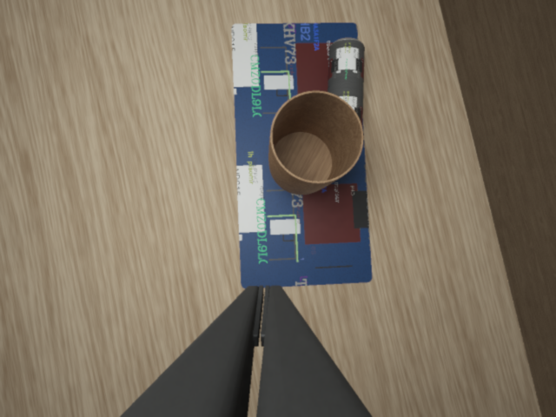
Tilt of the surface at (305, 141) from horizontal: 0 degrees
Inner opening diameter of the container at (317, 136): 4.0 inches
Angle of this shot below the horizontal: 85 degrees
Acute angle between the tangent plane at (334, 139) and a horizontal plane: 88 degrees
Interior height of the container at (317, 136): 6.1 inches
